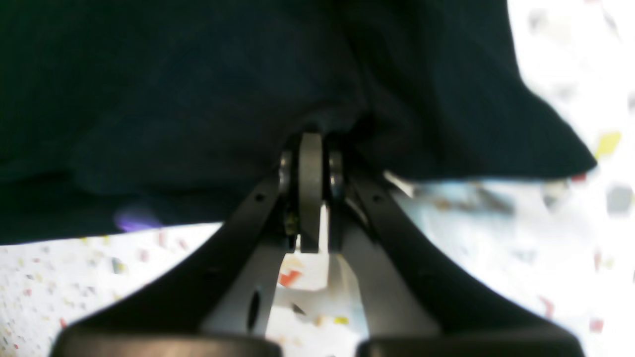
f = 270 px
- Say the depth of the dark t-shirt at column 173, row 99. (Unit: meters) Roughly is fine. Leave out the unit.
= 0.16
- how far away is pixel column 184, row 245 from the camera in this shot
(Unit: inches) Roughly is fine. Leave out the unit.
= 7
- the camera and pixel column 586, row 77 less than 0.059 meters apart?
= No.
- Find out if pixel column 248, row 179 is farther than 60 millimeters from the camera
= Yes.
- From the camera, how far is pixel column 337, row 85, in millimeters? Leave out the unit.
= 128
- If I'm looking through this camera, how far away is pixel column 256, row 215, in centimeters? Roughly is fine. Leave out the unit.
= 8
